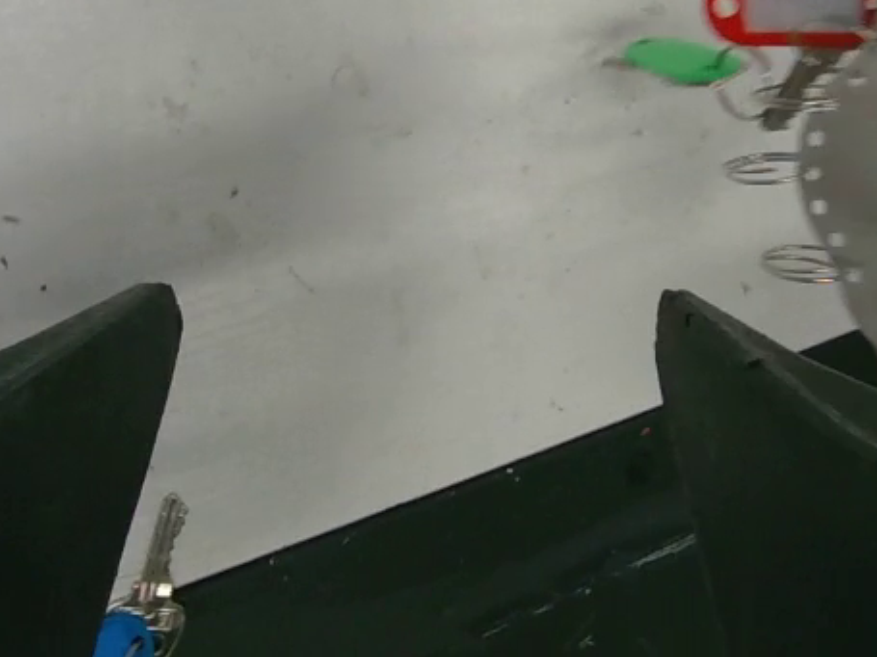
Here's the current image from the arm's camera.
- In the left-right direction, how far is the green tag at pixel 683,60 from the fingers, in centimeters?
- Best guess: 8.9 cm to the right.
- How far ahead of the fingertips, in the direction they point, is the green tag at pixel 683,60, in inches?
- It's 5.8 in.
